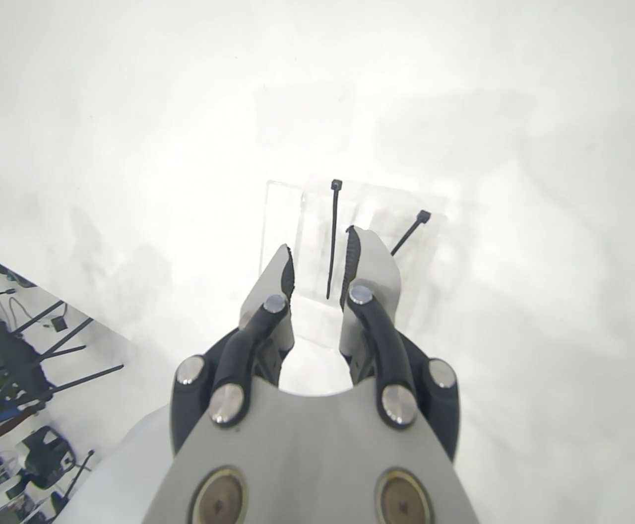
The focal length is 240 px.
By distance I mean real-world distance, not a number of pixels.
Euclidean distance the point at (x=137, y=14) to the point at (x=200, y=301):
24.2 cm
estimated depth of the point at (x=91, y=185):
24.5 cm
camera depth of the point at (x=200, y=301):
22.9 cm
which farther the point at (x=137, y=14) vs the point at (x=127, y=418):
the point at (x=127, y=418)
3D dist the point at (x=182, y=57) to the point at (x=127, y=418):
310.7 cm
